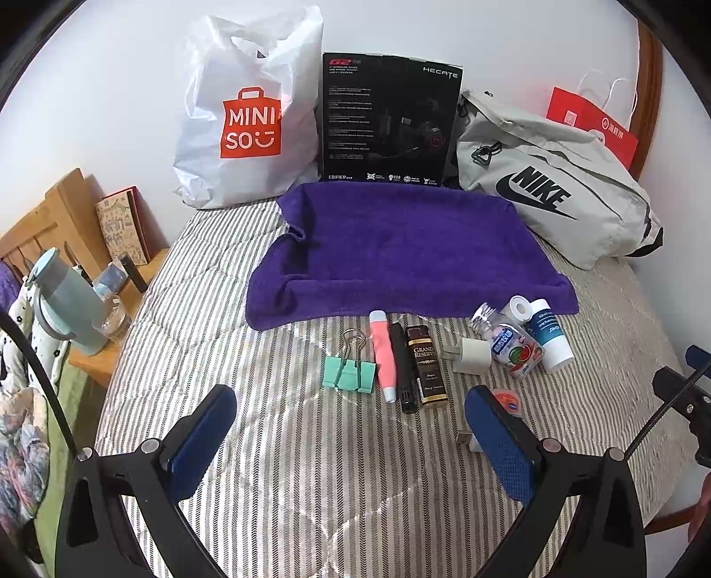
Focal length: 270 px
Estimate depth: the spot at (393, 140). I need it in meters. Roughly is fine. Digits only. 0.37
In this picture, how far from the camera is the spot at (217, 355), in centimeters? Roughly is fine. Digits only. 24
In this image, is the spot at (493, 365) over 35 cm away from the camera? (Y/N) N
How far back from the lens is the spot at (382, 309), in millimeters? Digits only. 262
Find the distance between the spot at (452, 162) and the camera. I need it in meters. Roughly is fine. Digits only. 0.44
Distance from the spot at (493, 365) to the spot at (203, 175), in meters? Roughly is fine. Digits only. 0.46
